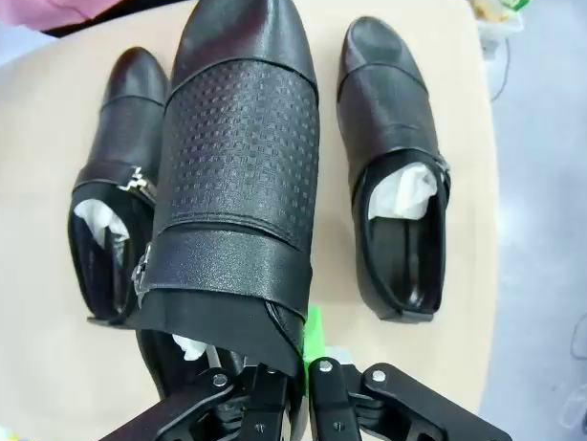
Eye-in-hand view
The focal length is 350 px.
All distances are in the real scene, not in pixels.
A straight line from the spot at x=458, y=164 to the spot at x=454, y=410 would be 28cm long.
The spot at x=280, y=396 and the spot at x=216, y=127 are 9cm apart.
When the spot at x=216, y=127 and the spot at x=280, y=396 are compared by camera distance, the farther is the spot at x=216, y=127.
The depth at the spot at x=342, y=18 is 31cm.
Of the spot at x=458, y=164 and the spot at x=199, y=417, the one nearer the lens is the spot at x=199, y=417.
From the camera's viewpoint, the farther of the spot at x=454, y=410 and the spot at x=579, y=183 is the spot at x=579, y=183.
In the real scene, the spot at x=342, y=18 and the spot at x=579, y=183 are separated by 141cm, point to point.
